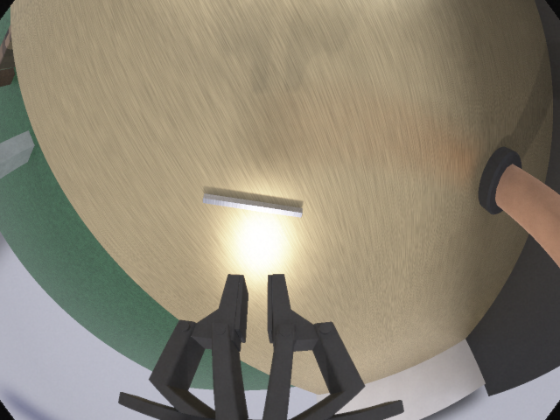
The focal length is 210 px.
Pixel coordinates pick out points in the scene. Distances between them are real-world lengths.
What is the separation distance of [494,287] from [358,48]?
0.664 metres

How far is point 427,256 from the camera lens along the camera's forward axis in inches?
8.93

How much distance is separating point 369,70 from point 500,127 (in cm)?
19.4

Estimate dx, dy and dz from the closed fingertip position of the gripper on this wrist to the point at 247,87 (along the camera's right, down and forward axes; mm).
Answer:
(-12, -124, 31)

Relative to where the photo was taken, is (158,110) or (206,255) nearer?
(158,110)

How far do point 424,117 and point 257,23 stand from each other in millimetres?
153

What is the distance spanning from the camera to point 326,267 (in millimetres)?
222

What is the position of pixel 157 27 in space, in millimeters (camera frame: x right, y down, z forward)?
(-92, -138, 97)

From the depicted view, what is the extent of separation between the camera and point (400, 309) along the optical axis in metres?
0.292

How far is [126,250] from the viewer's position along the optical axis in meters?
0.205

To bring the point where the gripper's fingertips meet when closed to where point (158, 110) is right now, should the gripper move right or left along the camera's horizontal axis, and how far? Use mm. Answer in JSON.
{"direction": "left", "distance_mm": 84}

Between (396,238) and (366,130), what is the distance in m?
0.126

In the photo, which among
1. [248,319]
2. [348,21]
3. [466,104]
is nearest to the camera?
[348,21]

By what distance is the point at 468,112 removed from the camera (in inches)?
5.20

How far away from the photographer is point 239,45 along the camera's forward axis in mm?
114

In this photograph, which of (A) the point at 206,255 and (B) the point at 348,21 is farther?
(A) the point at 206,255

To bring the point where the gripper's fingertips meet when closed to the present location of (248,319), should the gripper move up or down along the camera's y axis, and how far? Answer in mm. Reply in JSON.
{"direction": "down", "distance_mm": 123}

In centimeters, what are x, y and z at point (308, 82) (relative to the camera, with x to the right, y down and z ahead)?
(2.0, -9.0, 13.0)

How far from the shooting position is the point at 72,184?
15.6cm

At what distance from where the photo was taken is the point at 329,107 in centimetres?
13.9

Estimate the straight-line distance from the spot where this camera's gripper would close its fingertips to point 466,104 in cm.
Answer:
24.0

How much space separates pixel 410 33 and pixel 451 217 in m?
0.205

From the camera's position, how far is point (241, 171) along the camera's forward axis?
16.4cm

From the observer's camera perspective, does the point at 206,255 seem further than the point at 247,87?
Yes

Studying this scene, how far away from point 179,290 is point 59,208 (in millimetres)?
1788

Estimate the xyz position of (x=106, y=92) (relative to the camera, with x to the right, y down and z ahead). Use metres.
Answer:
(-0.149, -0.101, 0.117)

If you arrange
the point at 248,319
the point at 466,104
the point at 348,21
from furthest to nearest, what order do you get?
the point at 248,319 > the point at 466,104 > the point at 348,21
